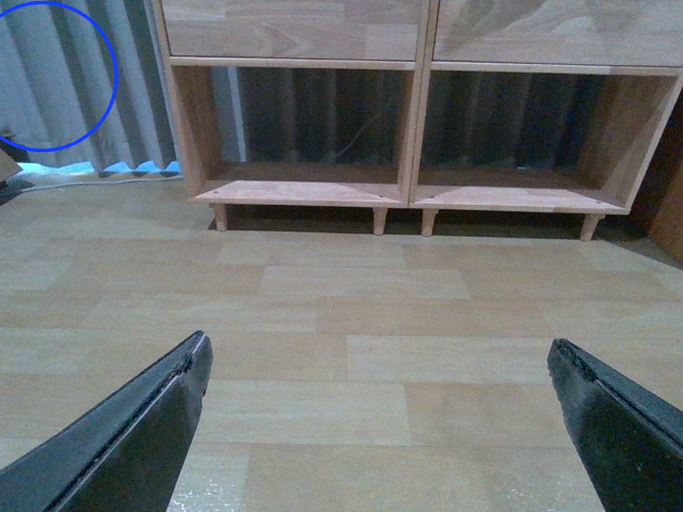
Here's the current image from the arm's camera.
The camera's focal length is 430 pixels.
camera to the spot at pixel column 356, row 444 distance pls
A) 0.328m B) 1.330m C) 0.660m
C

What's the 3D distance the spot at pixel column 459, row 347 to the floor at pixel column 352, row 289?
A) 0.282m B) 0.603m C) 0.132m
A

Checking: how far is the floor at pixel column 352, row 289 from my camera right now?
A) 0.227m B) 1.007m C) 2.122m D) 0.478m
B

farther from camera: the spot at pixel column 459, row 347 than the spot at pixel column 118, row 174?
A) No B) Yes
A

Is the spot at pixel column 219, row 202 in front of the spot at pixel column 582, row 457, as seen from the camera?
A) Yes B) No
B

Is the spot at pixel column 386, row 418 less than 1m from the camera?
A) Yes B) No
A

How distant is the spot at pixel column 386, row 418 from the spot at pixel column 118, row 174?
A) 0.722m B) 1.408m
B

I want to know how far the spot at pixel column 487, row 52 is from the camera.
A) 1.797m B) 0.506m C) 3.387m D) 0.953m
D

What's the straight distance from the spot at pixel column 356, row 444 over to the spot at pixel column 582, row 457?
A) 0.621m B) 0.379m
A

